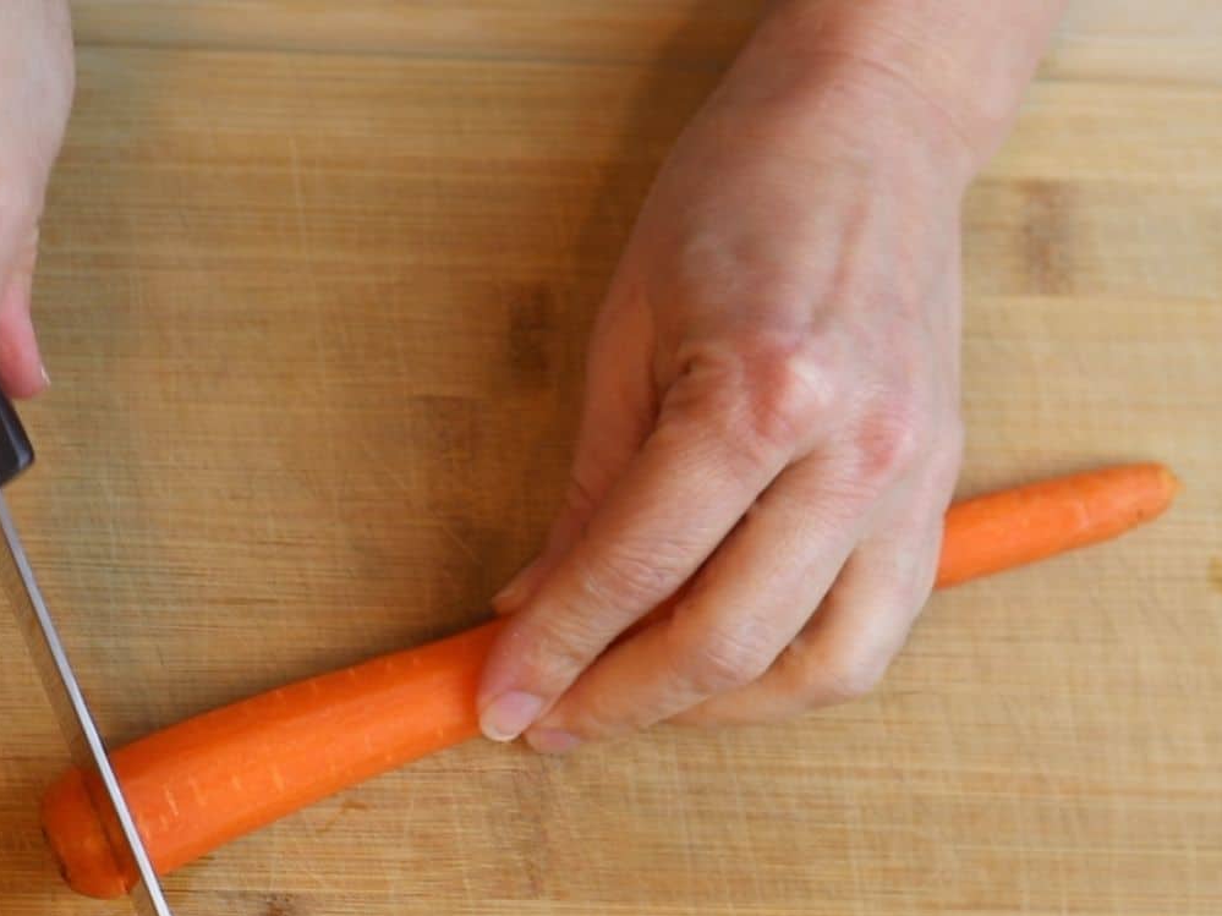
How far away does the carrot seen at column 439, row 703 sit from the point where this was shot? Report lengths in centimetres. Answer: Around 40.0 cm
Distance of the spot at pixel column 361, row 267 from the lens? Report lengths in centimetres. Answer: Around 43.3 cm
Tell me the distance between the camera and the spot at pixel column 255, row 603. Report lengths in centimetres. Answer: Around 41.5 cm
